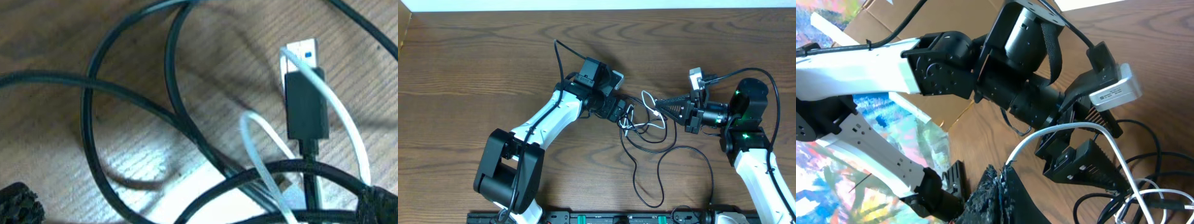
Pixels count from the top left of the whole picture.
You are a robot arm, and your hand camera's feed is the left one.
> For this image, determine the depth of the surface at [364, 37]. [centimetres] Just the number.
18.4
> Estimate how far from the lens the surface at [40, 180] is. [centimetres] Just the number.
14.7
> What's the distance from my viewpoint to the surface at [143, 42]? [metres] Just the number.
0.153
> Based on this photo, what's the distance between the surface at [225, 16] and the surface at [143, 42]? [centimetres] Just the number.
4.2
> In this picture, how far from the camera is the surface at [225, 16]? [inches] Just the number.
6.4
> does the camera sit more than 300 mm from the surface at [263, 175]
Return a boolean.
False
